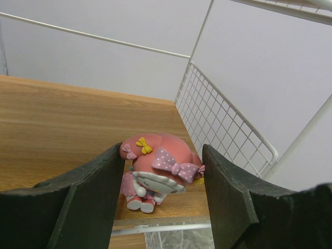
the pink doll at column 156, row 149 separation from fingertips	0.9 in
